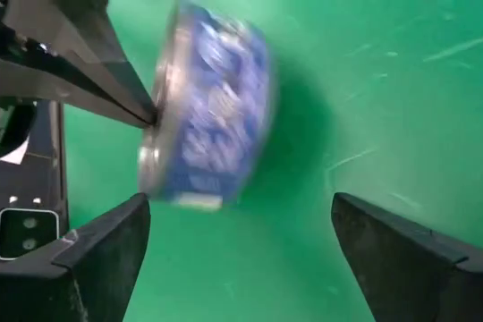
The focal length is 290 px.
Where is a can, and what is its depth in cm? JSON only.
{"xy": [206, 117], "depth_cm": 11.0}
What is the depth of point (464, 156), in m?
0.093
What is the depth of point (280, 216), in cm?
12.9
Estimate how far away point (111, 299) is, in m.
0.074
